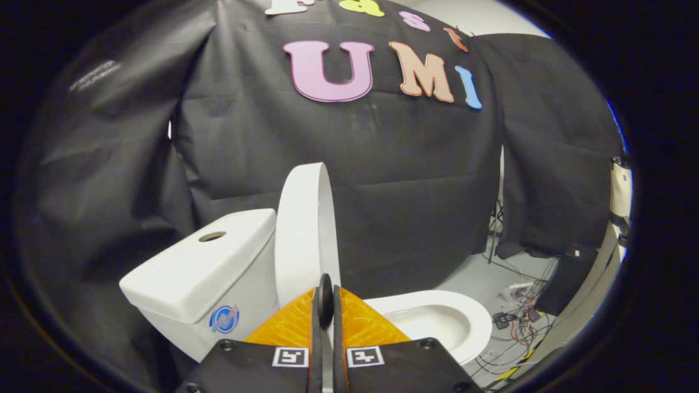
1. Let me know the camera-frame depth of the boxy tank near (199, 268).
Relative to the camera, the boxy tank near (199, 268) sits at a depth of 164 millimeters.
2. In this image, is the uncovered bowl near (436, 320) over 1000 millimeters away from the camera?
Nope.
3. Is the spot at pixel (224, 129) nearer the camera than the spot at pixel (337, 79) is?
Yep.
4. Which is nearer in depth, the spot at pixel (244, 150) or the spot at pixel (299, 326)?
Between the spot at pixel (244, 150) and the spot at pixel (299, 326), the one closer to the camera is the spot at pixel (299, 326).
